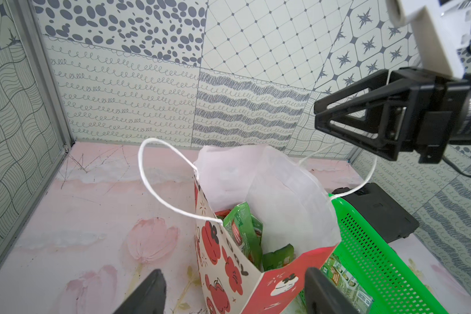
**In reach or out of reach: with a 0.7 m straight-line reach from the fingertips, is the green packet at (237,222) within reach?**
Yes

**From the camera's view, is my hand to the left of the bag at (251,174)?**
Yes

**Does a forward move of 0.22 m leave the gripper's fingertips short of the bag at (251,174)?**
Yes

